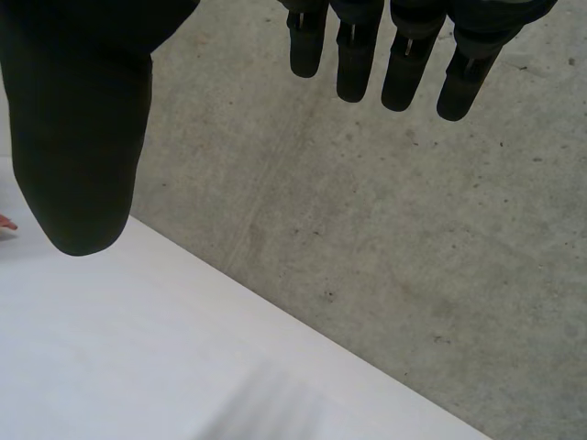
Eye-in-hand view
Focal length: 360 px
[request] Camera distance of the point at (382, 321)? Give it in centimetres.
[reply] 65.9 cm.
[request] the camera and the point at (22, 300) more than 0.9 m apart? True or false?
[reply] false
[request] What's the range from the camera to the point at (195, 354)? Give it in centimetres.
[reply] About 46.5 cm.
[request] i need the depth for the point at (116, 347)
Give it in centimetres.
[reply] 41.4 cm from the camera.
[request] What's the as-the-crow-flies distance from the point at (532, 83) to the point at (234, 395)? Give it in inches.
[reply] Around 24.9 in.
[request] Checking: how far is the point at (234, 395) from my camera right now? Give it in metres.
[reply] That's 0.427 m.
